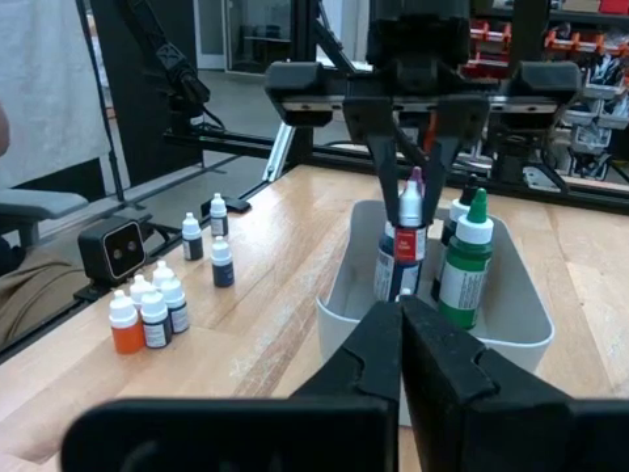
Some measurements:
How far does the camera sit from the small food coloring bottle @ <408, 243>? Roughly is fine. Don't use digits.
two hundred fifty-three millimetres
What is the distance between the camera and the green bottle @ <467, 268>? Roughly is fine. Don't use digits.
three hundred twenty-one millimetres
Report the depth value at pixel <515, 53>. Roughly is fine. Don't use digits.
five hundred thirty-nine millimetres
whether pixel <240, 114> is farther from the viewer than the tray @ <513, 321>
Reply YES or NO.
YES
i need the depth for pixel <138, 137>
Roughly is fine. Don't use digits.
two thousand six hundred ninety-six millimetres
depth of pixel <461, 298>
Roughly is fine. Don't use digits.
three hundred thirty-three millimetres
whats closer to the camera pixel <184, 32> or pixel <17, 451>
pixel <17, 451>
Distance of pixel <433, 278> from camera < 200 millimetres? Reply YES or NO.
NO
